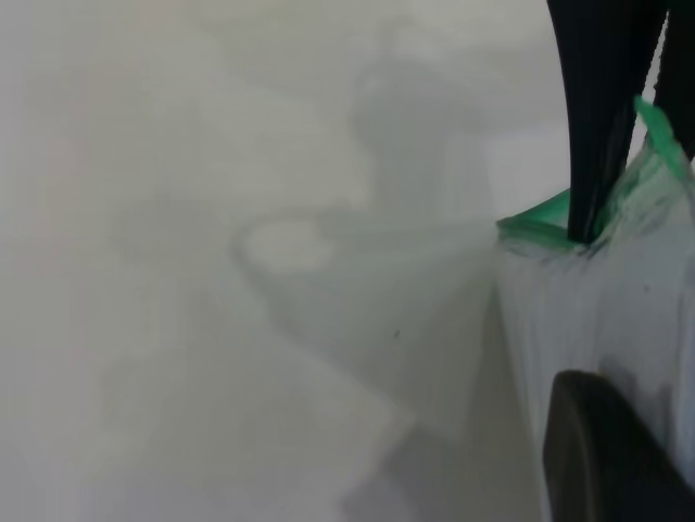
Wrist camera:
1. Which of these is closer to the viewer: the point at column 373, row 189 or the point at column 51, row 443?
point at column 51, row 443
2. Determine whether the point at column 439, row 85 is positioned at a distance of less than 20cm from the camera.
no
3. At what distance from the camera does the point at column 318, row 413 appear (cm)?
29.1
4. Give me the range from the camera to the point at column 279, row 505. Answer in cm.
26.9
